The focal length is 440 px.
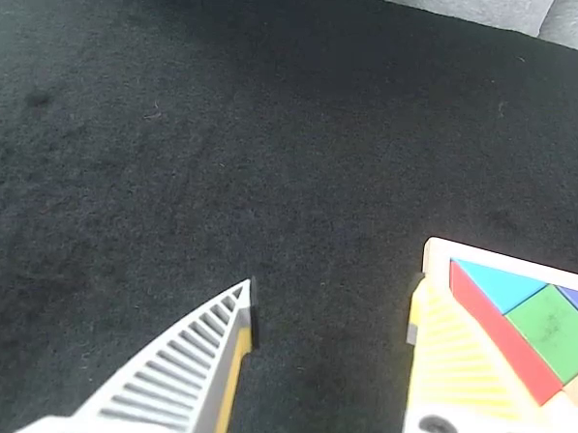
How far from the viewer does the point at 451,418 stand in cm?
7.5

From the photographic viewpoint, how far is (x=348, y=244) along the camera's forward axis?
0.223m

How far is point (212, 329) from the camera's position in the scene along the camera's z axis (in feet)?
0.361

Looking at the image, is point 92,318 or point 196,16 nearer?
point 92,318

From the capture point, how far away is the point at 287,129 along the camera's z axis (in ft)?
0.864

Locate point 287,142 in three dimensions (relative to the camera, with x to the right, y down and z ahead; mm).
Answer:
(-1, -43, 257)

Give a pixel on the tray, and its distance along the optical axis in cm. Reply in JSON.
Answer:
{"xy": [435, 249], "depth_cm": 22.0}

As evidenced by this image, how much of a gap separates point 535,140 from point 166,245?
241mm

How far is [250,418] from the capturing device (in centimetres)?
17.0

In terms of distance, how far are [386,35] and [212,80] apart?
14.3 centimetres

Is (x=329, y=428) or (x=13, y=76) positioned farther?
(x=13, y=76)

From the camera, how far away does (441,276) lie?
210 mm

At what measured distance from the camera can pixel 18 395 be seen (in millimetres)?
162

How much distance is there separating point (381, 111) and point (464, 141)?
54mm

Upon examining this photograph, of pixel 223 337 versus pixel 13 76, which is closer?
pixel 223 337

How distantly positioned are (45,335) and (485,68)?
1.070ft

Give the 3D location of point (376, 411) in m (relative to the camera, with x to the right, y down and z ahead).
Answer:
(0.035, 0.079, 0.179)

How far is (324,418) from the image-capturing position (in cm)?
17.4
